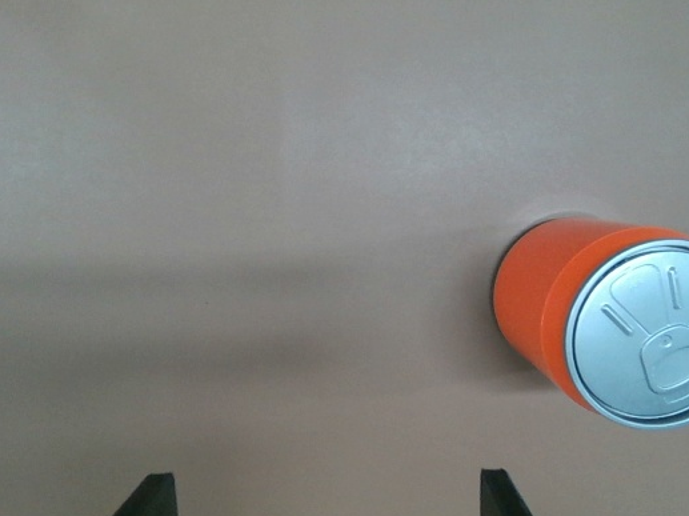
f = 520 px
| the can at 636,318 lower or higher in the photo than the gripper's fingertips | higher |
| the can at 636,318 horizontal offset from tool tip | 24.0 cm to the right |
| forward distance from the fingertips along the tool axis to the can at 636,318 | 26.3 cm |
